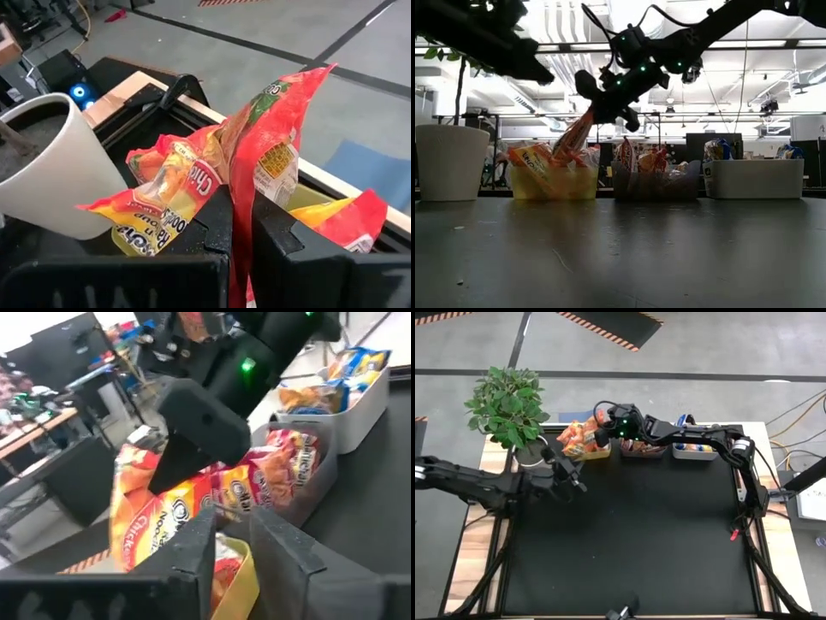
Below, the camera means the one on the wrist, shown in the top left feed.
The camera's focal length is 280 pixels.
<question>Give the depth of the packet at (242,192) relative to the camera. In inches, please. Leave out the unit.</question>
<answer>3.4</answer>
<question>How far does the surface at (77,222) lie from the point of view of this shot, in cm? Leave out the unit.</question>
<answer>31.2</answer>
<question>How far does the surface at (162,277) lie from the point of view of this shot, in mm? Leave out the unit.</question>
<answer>35</answer>
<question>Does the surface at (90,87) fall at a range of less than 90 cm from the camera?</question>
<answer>no</answer>
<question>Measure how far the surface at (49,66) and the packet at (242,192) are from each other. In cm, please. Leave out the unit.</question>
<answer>215.7</answer>
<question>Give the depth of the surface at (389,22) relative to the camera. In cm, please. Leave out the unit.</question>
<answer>175.7</answer>
